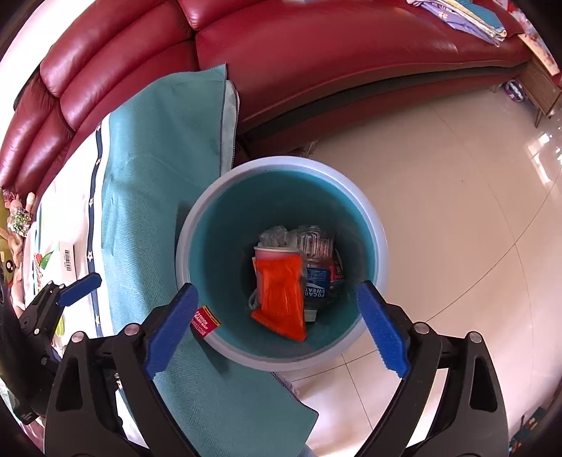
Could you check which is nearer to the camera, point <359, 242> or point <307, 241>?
point <359, 242>
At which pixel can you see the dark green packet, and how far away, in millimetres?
not in the image
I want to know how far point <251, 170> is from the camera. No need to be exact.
about 246 millimetres
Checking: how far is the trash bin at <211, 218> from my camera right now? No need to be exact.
about 271 millimetres
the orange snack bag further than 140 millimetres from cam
yes
